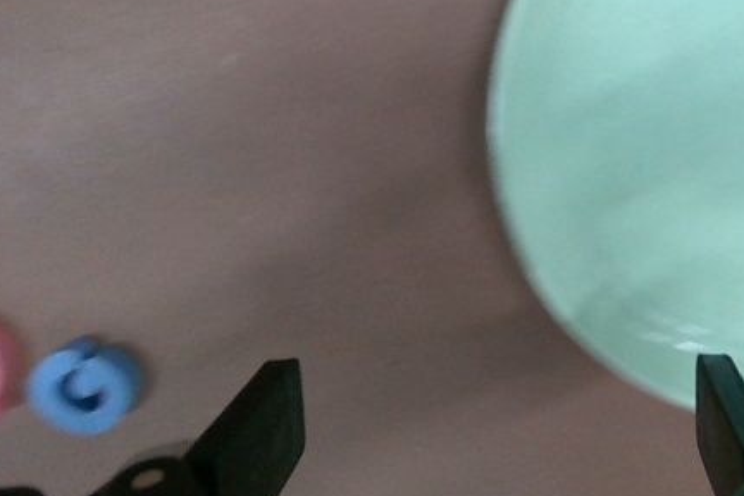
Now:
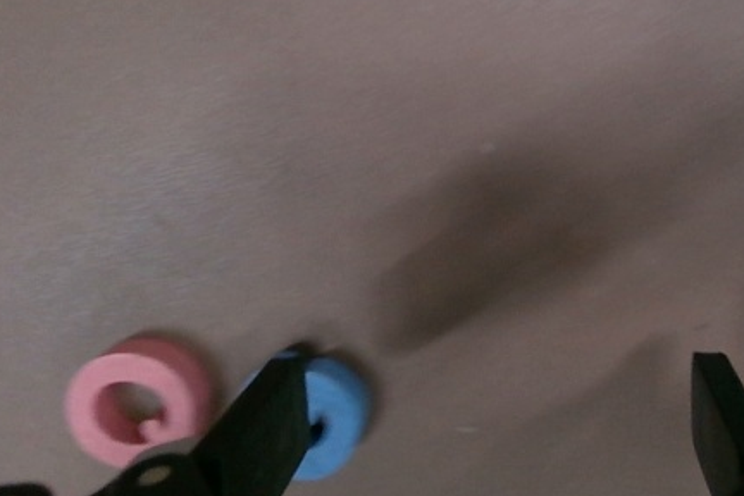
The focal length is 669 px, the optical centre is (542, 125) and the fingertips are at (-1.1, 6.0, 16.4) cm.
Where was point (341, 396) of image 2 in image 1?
[120, 375]
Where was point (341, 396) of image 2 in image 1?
[120, 375]
